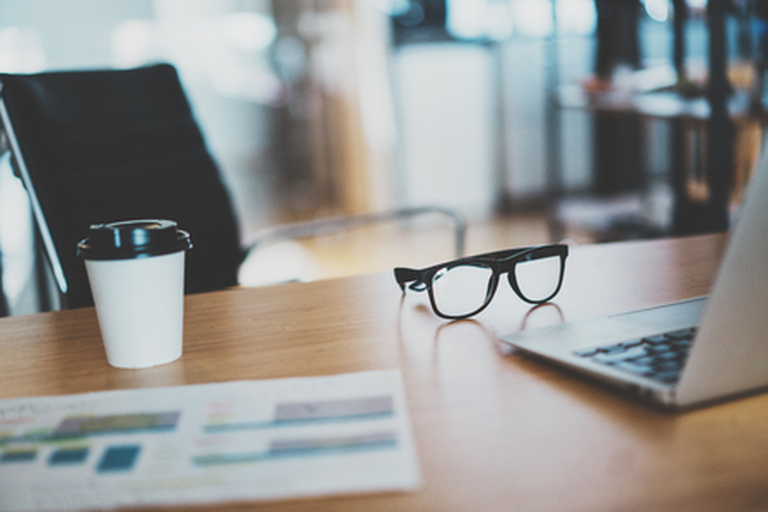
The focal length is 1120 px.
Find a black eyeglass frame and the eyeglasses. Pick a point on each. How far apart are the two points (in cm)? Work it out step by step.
Black eyeglass frame: at (487, 261), depth ≈ 97.9 cm
Eyeglasses: at (483, 279), depth ≈ 96.3 cm
Offset across the image ≈ 1.5 cm
Depth offset = 97.9 - 96.3 = 1.6 cm
Straight-line distance = √(offset across the image² + depth offset²) = √(1.5² + 1.6²) = 2.2 cm
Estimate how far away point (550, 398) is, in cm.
76.7
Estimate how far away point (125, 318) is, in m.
0.850
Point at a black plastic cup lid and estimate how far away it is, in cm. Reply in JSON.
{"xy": [133, 239], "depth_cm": 83.2}
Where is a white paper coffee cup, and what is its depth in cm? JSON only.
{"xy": [139, 289], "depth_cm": 84.3}
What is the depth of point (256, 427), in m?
0.738
